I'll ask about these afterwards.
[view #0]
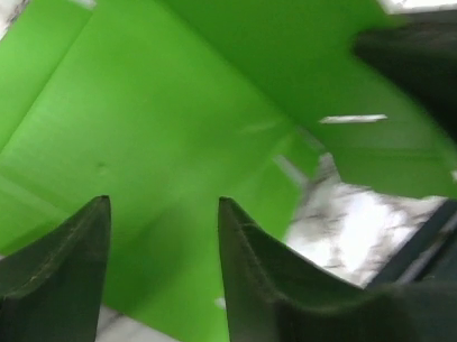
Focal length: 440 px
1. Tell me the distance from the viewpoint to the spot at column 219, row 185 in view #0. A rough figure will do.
Around 21 centimetres
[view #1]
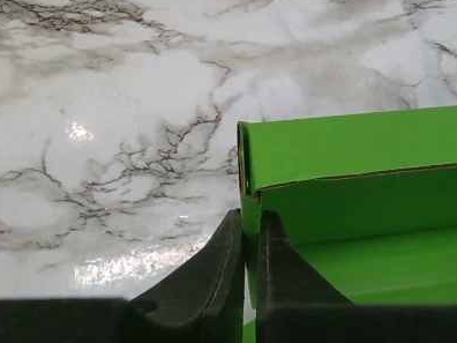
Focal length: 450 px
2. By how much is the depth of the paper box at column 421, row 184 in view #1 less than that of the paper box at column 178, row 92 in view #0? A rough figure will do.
5 centimetres
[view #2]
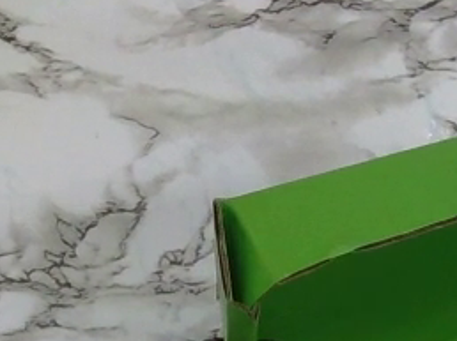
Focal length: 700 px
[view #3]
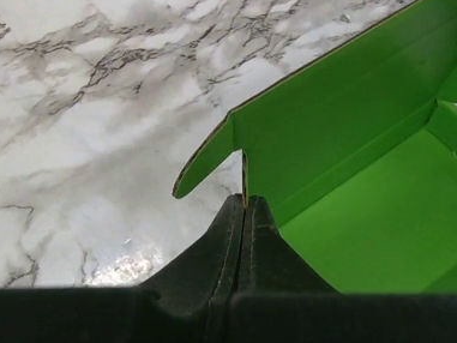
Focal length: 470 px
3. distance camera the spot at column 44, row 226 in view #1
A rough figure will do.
Around 24 centimetres
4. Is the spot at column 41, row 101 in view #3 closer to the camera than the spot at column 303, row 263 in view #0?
No
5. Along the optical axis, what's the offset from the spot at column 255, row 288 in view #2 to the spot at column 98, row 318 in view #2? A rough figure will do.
Around 11 centimetres
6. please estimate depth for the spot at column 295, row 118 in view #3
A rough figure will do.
Around 14 centimetres
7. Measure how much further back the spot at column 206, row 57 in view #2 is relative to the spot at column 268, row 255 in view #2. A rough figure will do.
Around 16 centimetres
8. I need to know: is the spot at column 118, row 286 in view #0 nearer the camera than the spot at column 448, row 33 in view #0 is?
No
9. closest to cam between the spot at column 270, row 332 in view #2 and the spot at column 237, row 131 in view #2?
The spot at column 270, row 332 in view #2
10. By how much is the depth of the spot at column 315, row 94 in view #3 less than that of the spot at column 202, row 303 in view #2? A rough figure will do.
9 centimetres
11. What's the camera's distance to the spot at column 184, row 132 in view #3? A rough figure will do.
Around 26 centimetres
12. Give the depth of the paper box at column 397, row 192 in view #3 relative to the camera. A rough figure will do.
Around 23 centimetres
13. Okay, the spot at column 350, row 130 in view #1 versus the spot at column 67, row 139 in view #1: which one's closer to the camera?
The spot at column 350, row 130 in view #1
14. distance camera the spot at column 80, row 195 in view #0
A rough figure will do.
Around 17 centimetres
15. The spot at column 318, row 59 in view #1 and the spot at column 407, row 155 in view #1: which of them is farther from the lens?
The spot at column 318, row 59 in view #1
